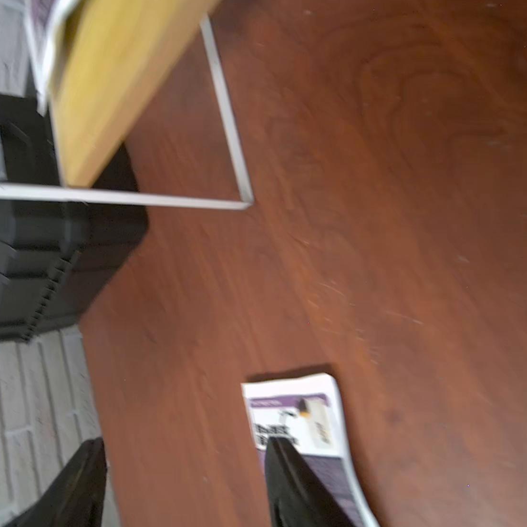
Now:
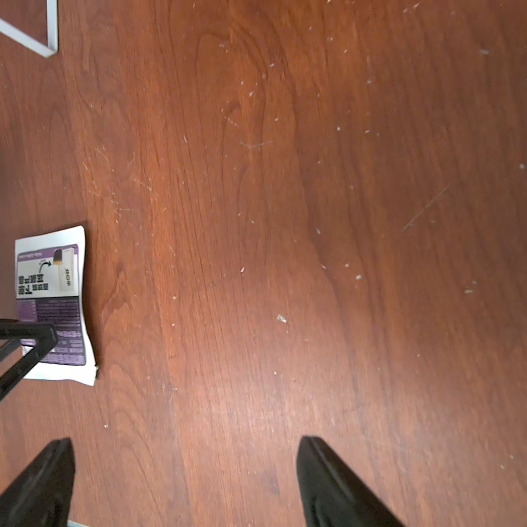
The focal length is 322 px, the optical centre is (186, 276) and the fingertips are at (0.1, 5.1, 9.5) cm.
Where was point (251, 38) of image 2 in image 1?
out of view
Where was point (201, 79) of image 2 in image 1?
[468, 187]
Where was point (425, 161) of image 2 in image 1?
out of view
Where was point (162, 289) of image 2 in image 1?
[479, 450]
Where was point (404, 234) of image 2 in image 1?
out of view
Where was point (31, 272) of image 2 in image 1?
[270, 421]
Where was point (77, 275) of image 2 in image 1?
[334, 431]
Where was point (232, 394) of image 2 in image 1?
out of view
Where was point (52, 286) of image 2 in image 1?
[303, 441]
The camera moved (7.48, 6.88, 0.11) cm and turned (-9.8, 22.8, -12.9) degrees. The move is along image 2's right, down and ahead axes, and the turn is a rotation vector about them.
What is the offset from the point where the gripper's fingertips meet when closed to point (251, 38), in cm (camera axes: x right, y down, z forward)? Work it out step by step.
Match in image 1: out of view, so can't triangulate
Estimated depth ≈ 19.3 cm
Right of the camera ≈ 3.9 cm
Down from the camera ≈ -13.3 cm
Offset = (right, down, depth) - fingertips = (3.9, -13.3, 19.3) - (0.1, 5.1, 9.5) = (3.8, -18.4, 9.8) cm
If I closed now, would that point be between the fingertips? no
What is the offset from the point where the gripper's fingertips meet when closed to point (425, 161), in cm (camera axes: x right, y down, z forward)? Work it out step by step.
Match in image 1: out of view, so can't triangulate
Estimated depth ≈ 15.5 cm
Right of the camera ≈ 11.6 cm
Down from the camera ≈ -5.2 cm
Offset = (right, down, depth) - fingertips = (11.6, -5.2, 15.5) - (0.1, 5.1, 9.5) = (11.5, -10.3, 6.0) cm
If I closed now, would that point be between the fingertips? no
